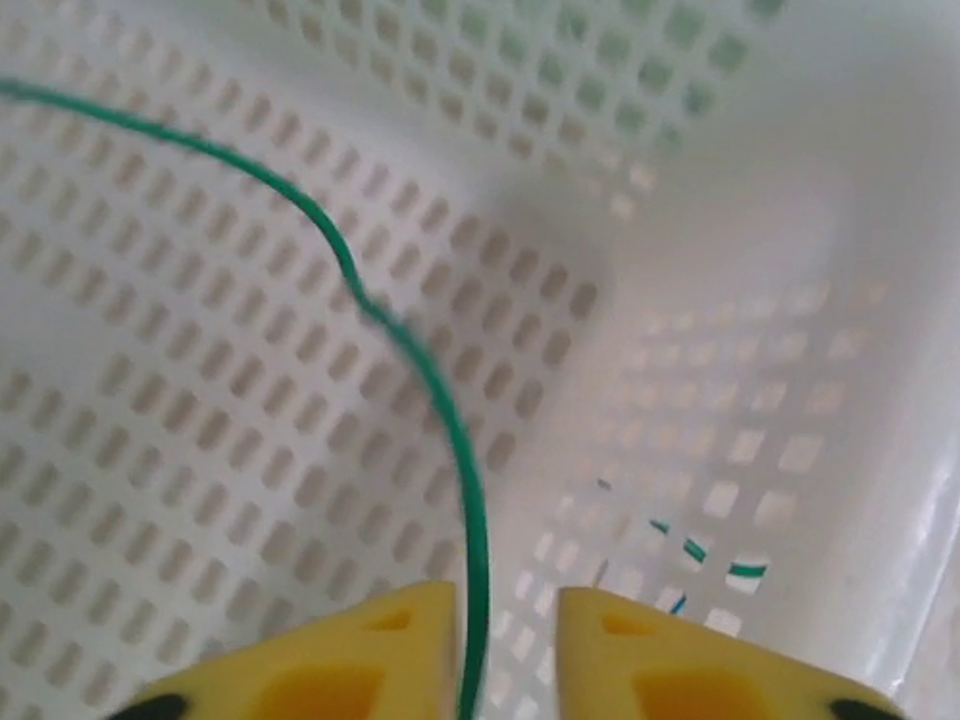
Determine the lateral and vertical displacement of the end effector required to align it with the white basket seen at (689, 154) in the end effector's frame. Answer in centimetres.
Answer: 4.1 right / 3.5 up
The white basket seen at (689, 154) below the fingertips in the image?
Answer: no
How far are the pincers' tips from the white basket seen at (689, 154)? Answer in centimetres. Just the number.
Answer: 11.7
